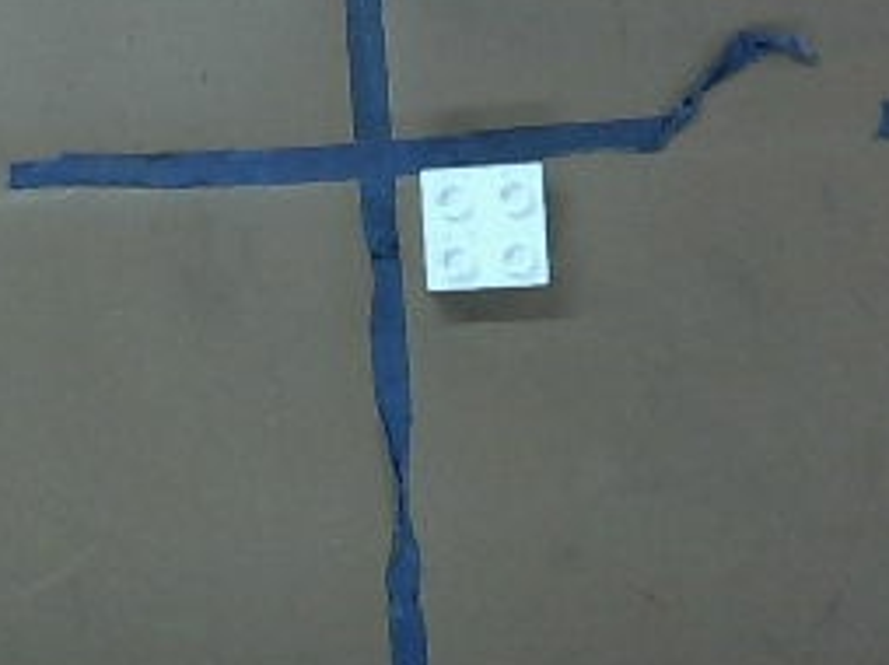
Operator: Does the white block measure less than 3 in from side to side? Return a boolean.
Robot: true
